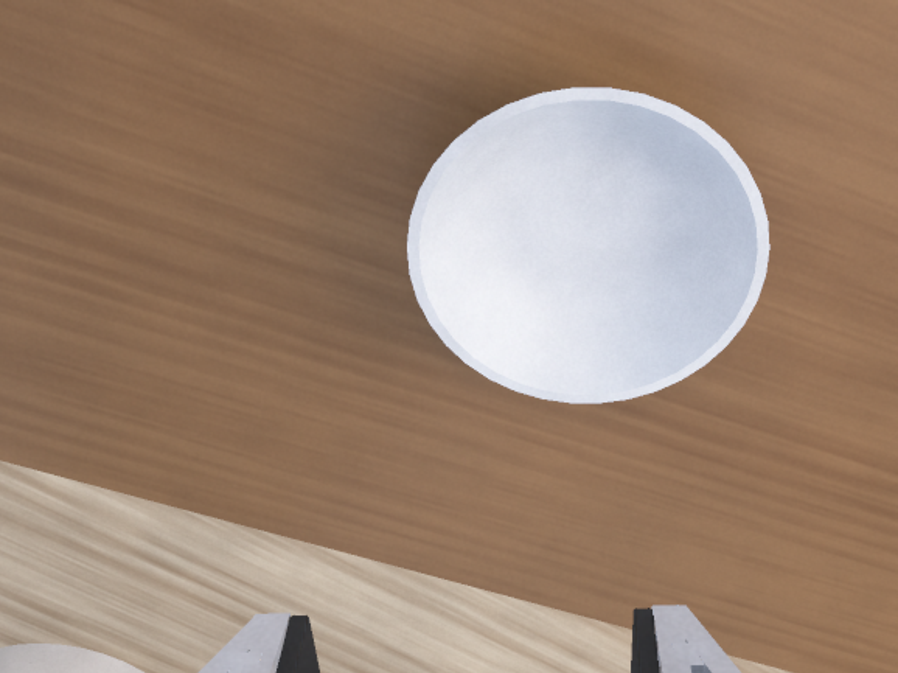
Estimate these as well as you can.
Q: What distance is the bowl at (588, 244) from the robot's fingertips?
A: 17.2 cm in a straight line.
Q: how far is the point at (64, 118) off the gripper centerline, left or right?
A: Maybe 11.3 cm left.
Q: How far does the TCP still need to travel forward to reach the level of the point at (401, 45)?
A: 17.1 cm or so.
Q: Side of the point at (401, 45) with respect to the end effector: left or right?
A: It's left for the point at (401, 45).
